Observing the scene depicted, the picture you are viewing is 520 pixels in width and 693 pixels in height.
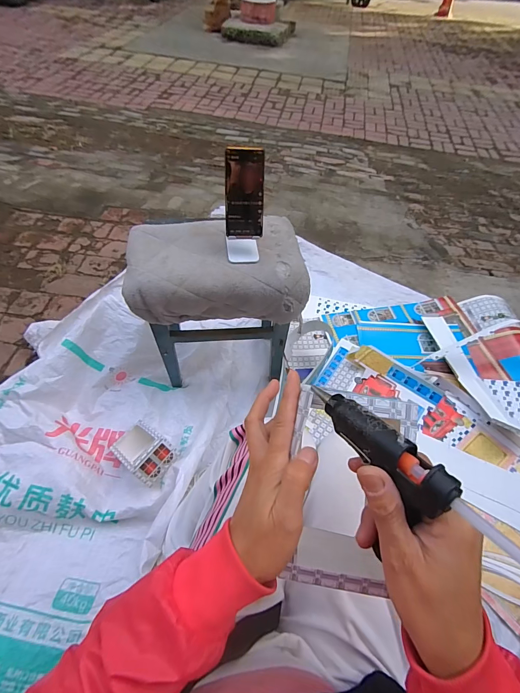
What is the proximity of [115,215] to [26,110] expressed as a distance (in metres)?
1.391

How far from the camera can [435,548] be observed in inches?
8.14

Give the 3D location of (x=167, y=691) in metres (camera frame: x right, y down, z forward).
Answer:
(-0.069, 0.257, 0.253)

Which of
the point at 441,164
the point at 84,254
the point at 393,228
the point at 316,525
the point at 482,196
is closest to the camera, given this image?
the point at 316,525

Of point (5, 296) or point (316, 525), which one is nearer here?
point (316, 525)

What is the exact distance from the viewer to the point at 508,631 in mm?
654

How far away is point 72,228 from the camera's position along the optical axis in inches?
54.54

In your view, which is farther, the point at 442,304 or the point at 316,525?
the point at 442,304

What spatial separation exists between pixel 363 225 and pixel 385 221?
0.126 metres

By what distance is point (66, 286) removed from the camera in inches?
48.22

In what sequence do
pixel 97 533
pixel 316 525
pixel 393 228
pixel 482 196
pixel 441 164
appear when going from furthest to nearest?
pixel 441 164, pixel 482 196, pixel 393 228, pixel 97 533, pixel 316 525

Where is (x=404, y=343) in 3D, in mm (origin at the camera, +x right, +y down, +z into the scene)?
(478, -11, 1119)

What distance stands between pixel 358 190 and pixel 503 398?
1.327 m

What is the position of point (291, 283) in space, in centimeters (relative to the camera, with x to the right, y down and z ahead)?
(6.5, -13.2, 70.6)

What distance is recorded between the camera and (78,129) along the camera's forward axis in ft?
6.617

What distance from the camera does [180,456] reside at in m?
0.828

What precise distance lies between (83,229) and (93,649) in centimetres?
144.9

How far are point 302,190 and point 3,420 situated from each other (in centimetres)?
162.5

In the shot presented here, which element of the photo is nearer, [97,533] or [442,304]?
[97,533]

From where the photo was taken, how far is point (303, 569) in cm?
28.1

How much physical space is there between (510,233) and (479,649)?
74.56 inches

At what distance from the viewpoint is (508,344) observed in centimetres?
107.1

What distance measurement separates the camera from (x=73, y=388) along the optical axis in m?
0.954
